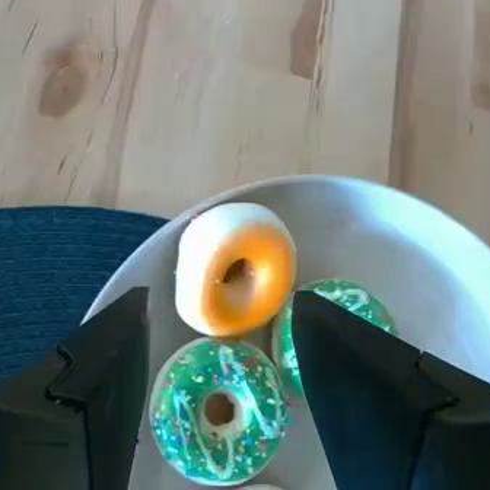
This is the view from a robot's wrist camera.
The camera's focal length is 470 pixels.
The left-right offset of the orange-iced donut near <232, 270> with respect to the end effector is 0.2 in to the right.
Distance from the claw tips to the green-iced donut near <218, 397> is estimated at 2.9 in.
In the pointing direction, the distance still to close between the jaws and the orange-iced donut near <232, 270> is 2.4 in.
